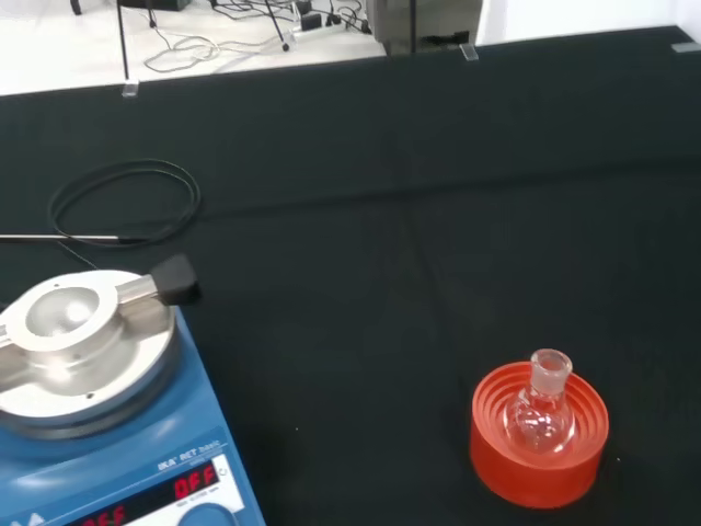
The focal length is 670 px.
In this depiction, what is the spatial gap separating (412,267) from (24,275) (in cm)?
39.5

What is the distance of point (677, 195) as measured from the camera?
74.0 centimetres

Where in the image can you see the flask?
(543, 411)

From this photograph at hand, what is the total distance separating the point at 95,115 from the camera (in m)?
0.921

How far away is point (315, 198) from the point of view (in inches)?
30.07

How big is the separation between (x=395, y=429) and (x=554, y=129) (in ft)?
1.599

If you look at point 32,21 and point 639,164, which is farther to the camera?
point 32,21

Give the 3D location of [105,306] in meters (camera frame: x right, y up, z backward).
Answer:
(-0.177, -0.030, -0.480)

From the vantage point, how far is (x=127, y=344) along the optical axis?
487mm

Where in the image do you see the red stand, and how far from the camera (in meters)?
[533,480], 0.457 meters

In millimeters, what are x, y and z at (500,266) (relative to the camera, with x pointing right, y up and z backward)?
(146, -3, -668)

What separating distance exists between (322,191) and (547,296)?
28.3 centimetres

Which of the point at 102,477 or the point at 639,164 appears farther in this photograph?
the point at 639,164

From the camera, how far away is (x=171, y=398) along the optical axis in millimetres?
490

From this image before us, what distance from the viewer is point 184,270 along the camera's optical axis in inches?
20.13

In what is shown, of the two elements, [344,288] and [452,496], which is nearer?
[452,496]

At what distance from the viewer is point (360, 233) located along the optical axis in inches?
28.16

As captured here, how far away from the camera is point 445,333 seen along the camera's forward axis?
0.606m

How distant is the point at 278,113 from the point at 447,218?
0.312 meters
